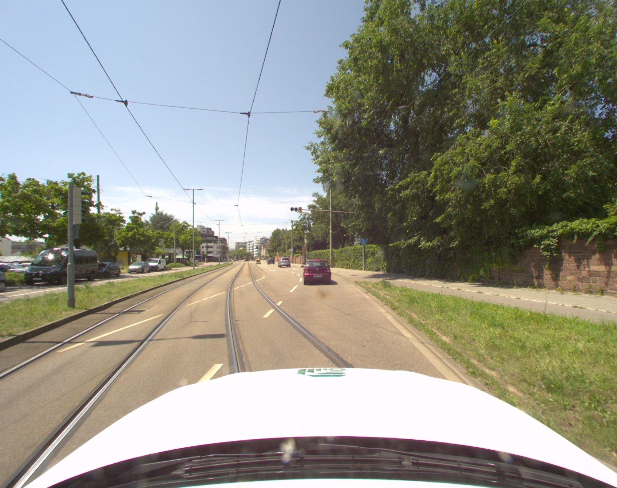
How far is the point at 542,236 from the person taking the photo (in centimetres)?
1089

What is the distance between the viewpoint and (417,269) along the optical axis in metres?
19.0

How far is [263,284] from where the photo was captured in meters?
18.5

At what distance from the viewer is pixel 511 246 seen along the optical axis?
12.4 meters

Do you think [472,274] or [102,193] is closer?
[472,274]

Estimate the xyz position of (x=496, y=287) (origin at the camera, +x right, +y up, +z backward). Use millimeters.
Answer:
(7998, -1819, -12320)

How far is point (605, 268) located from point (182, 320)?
1296cm

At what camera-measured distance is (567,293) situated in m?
9.88

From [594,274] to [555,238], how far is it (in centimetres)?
165

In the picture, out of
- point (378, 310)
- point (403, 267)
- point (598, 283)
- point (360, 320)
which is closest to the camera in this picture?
point (360, 320)

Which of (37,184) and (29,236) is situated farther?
(29,236)

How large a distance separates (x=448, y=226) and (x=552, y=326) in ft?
32.7

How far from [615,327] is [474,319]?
2183 millimetres

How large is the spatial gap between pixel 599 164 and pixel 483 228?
175 inches

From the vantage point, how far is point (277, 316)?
8.19 metres

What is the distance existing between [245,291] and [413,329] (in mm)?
10160

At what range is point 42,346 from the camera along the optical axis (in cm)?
565

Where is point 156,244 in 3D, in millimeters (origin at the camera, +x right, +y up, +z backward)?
(-23768, -163, -47569)

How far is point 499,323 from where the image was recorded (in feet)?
18.7

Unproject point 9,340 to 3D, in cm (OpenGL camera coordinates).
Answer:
(-549, -177, -561)

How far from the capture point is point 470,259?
14902 mm

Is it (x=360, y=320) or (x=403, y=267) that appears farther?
(x=403, y=267)

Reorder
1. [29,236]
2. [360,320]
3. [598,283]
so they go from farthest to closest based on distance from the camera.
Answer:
[29,236]
[598,283]
[360,320]
